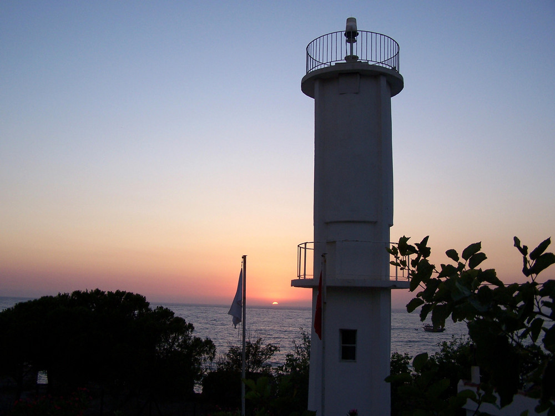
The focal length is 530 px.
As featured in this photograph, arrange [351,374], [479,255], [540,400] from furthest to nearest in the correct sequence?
[351,374] → [479,255] → [540,400]

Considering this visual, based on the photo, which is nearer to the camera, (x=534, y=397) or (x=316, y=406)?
(x=534, y=397)

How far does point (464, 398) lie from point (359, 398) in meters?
10.8

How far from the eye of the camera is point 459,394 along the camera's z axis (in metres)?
3.80

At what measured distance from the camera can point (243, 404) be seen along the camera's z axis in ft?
45.4

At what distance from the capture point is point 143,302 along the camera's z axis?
2392 cm

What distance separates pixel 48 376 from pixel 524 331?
72.4 ft

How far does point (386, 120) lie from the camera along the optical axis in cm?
1493

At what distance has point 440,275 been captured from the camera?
12.5ft

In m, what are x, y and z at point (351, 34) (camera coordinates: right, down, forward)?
(2.19, -5.14, 15.61)

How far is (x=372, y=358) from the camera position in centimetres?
1394

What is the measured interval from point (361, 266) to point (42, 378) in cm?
3910

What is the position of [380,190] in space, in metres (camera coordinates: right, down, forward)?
(2.84, -0.48, 14.53)

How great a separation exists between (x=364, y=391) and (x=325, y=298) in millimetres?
2916

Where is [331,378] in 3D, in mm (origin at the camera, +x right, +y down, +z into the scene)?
(1428, 4536, 14055)

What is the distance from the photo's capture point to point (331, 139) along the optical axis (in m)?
15.0

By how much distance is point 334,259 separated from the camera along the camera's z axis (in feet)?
47.8

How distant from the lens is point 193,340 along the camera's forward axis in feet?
77.5

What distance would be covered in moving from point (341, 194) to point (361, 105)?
262 cm

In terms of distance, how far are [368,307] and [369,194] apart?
307cm

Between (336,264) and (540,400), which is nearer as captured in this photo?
(540,400)

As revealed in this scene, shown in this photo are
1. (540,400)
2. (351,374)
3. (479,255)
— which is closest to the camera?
(540,400)

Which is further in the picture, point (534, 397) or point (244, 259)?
point (244, 259)
